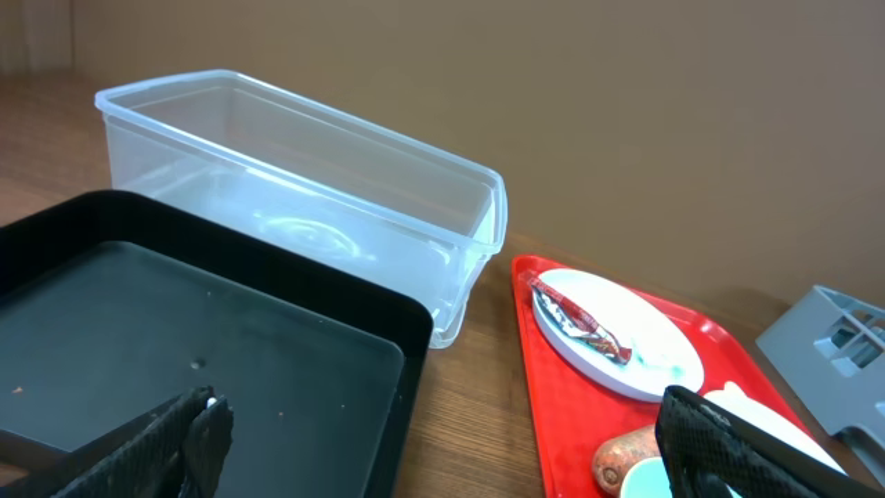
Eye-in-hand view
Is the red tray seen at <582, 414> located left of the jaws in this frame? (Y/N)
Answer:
N
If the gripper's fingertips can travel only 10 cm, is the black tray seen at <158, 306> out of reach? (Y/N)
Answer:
Y
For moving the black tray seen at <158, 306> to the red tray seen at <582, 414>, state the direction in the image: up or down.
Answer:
Down
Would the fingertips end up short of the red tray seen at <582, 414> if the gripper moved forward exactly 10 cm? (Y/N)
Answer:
Y
